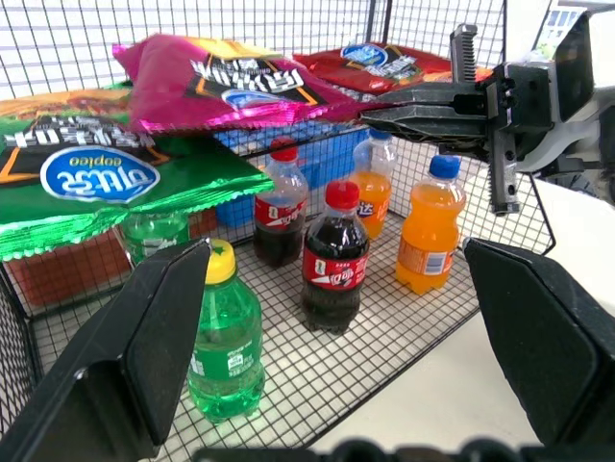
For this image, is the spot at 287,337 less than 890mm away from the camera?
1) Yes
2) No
1

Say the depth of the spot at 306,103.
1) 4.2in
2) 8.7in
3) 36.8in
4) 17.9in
2

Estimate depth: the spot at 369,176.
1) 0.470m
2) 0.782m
1

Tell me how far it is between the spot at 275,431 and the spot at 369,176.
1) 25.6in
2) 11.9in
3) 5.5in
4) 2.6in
2

